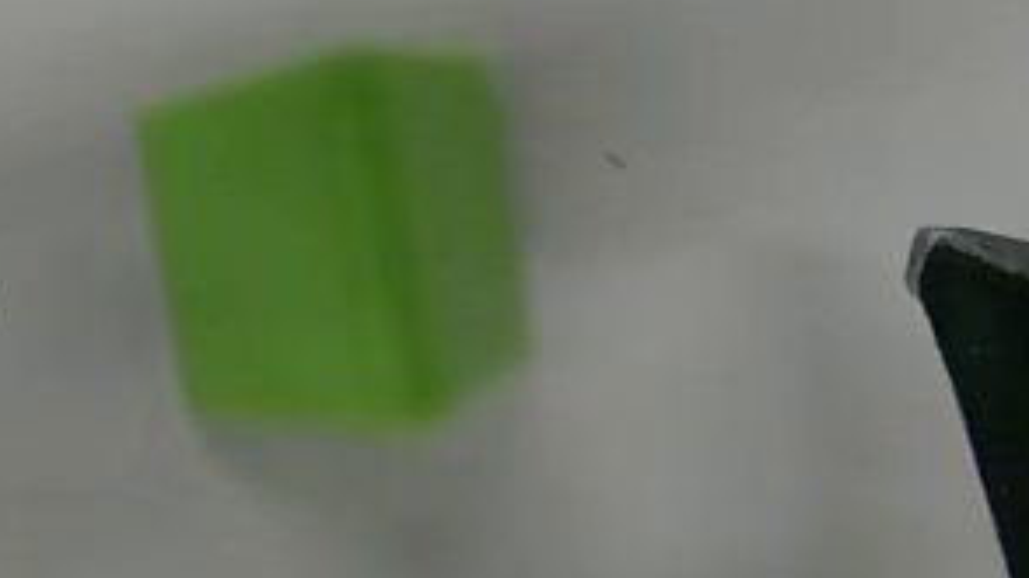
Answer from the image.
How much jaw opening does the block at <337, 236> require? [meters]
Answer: Approximately 0.033 meters
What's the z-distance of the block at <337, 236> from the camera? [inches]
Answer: Approximately 4.9 inches
